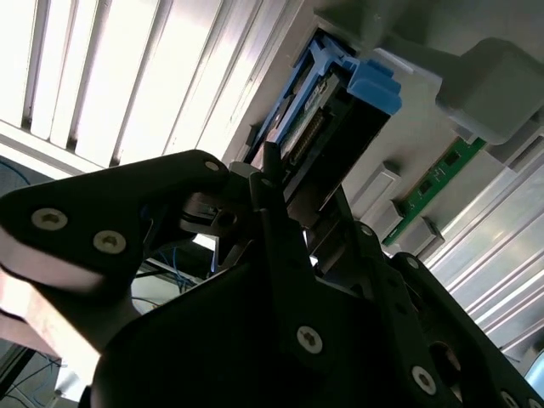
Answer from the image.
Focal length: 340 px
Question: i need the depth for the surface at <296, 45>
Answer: 9.4 inches

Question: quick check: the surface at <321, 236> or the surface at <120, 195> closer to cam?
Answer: the surface at <120, 195>

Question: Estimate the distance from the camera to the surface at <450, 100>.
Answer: 4.8 inches

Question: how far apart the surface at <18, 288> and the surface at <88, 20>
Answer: 9.8 inches

